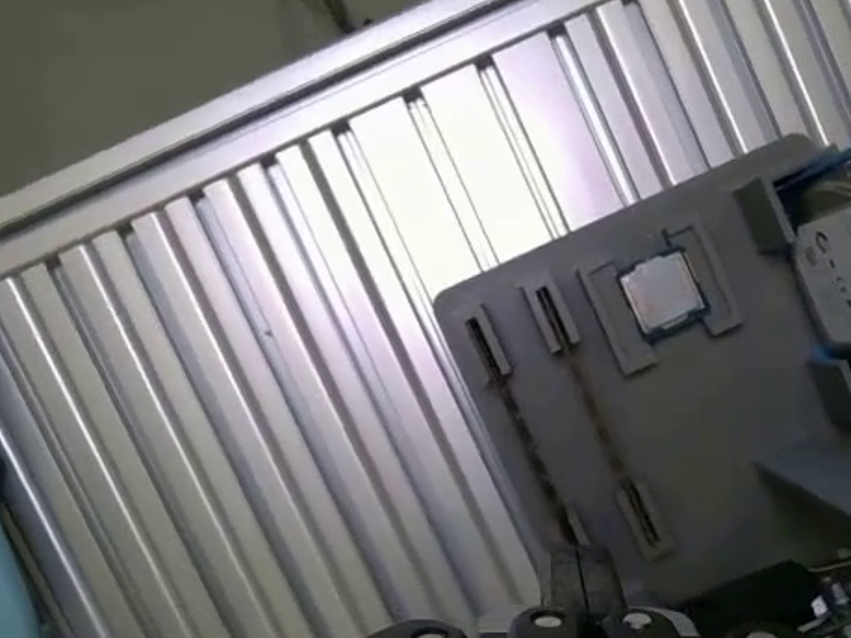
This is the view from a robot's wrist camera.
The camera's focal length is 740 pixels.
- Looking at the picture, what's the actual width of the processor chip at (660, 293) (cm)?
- 3.3 centimetres
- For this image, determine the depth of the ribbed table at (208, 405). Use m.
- 0.367 metres
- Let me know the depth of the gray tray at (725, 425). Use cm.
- 36.5 centimetres
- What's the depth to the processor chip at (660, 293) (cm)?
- 34.9 centimetres
